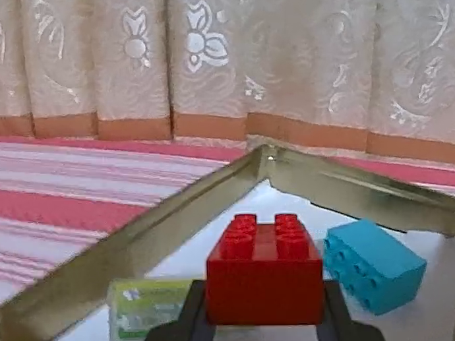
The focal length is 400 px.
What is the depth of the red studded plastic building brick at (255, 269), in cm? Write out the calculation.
True size ≈ 3.0 cm
Edge pixels: (206, 269), (322, 269)
Size in pixels = 322 - 206 = 116 px
Depth = focal length · true size / size in pixels = 400 · 3.0 / 116 = 10.3 cm
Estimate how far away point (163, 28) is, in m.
0.419
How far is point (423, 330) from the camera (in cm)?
23.2
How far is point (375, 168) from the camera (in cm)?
48.7
